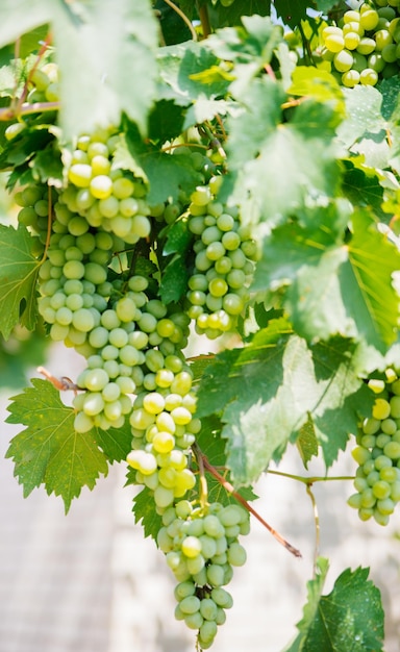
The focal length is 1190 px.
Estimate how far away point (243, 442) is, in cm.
81.5
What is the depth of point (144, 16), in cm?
73.8
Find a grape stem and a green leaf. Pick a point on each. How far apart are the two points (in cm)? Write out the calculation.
Grape stem: pixel (244, 501), depth ≈ 88.9 cm
Green leaf: pixel (281, 398), depth ≈ 83.2 cm
Difference in the image plane ≈ 8.4 cm
Depth difference = 88.9 − 83.2 = 5.7 cm
Distance = √(difference in the image plane² + depth difference²) = √(8.4² + 5.7²) = 10.2 cm
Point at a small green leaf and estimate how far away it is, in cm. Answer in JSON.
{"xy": [52, 445], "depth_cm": 98.5}
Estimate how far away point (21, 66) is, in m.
0.876
